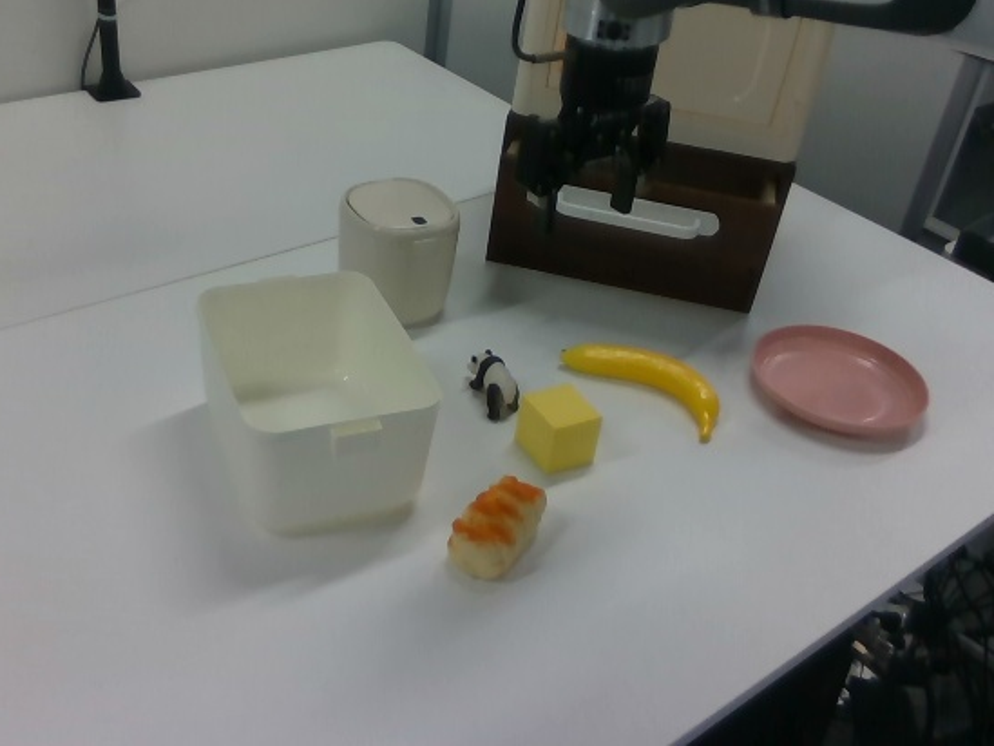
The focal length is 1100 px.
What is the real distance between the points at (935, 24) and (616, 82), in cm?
29.2
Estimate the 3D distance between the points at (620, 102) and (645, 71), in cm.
3.1
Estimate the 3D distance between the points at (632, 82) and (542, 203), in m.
0.124
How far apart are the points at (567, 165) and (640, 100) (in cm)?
7.8
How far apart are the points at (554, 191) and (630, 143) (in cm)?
8.1
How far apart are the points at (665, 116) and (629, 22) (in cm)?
13.4
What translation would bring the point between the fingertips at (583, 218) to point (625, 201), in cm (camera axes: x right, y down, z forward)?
3.9, -1.6, 1.3
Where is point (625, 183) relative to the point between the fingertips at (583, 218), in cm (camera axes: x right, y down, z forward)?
3.8, -3.1, 0.7
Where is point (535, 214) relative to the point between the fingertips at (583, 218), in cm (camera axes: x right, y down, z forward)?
-4.7, 0.0, -3.3
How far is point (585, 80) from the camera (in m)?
0.880
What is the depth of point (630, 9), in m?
0.733
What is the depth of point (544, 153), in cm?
89.4
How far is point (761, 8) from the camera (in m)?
0.667
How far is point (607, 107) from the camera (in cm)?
88.4
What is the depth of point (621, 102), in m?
0.882
